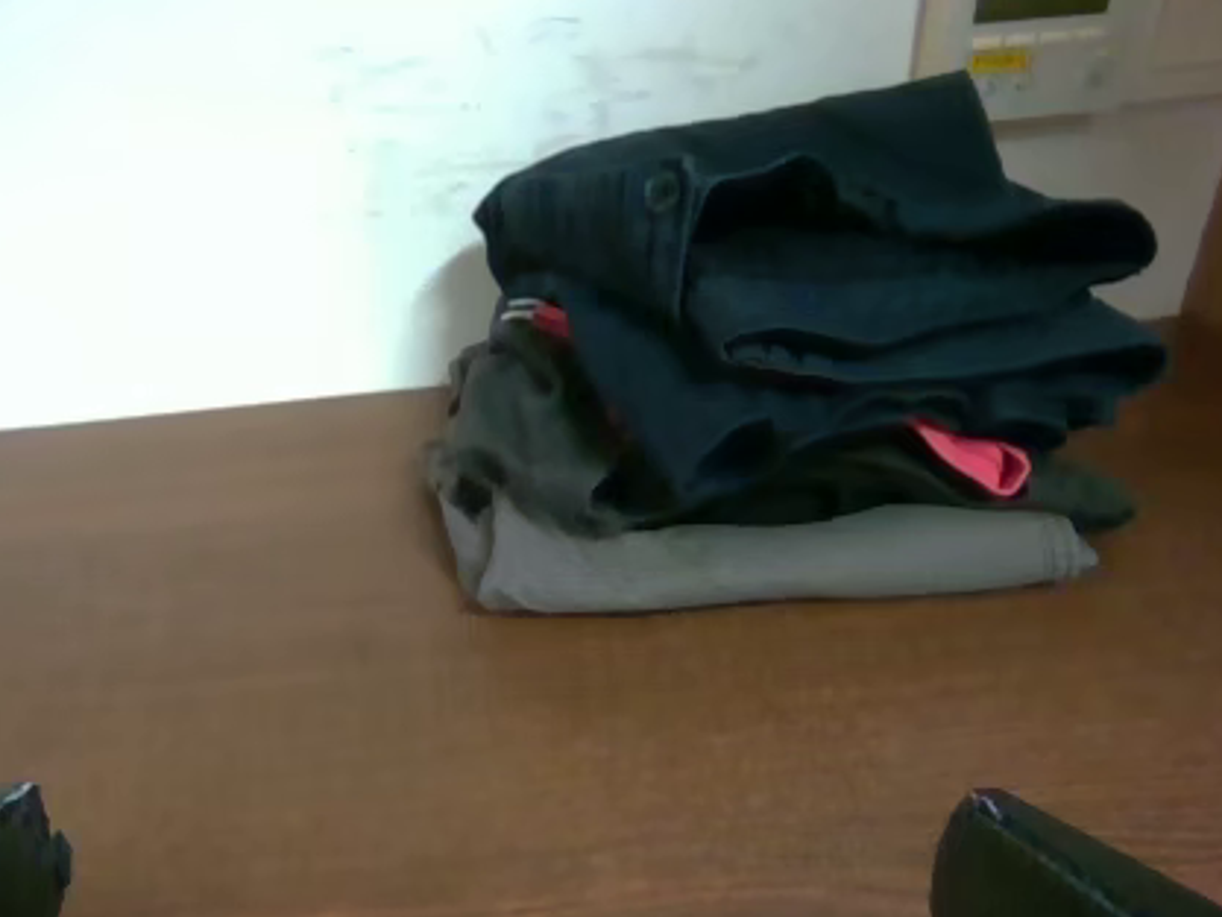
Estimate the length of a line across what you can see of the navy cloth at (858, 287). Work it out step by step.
True span ≈ 22.9 cm
Endpoints: (576, 340), (1149, 233)
Span in the image = √((1149 - 576)² + (340 - 233)²) = 583 px
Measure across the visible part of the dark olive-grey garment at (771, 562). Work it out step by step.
True span ≈ 24.9 cm
Endpoints: (447, 528), (1018, 588)
Span in the image = √((1018 - 447)² + (588 - 528)²) = 574 px
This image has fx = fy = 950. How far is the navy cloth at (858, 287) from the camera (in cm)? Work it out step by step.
Distance = focal length · true span / span in the image = 950 · 22.9 / 583 = 37.3 cm
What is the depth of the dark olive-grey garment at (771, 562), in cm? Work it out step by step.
Distance = focal length · true span / span in the image = 950 · 24.9 / 574 = 41.2 cm
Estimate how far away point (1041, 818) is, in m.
0.082
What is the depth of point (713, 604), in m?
0.410
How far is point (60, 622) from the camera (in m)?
0.428
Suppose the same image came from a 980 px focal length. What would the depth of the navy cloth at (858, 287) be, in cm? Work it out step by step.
Distance = focal length · true span / span in the image = 980 · 22.9 / 583 = 38.5 cm
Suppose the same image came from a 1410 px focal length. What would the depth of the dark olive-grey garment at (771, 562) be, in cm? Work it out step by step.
Distance = focal length · true span / span in the image = 1410 · 24.9 / 574 = 61.2 cm
